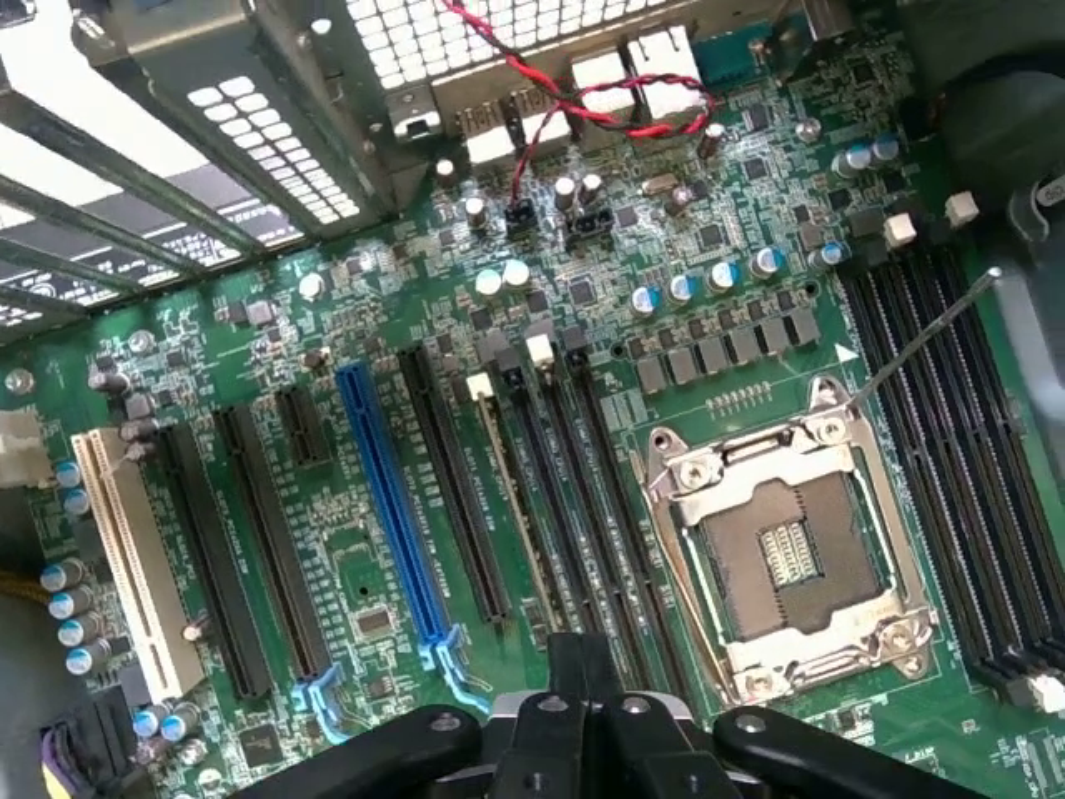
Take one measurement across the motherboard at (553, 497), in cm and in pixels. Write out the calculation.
Real size ≈ 31.7 cm
Opposite edges: (60, 619), (1020, 383)
Apparent size = √((1020 - 60)² + (619 - 383)²) = 989 px
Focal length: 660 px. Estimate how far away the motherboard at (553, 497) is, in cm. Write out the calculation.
Distance from the camera = focal length · real size / apparent size = 660 · 31.7 / 989 = 21.2 cm
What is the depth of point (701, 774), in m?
0.078
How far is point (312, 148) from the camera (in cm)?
15.3
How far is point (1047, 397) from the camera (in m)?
0.208
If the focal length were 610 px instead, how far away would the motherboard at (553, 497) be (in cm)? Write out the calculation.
Distance from the camera = focal length · real size / apparent size = 610 · 31.7 / 989 = 19.6 cm
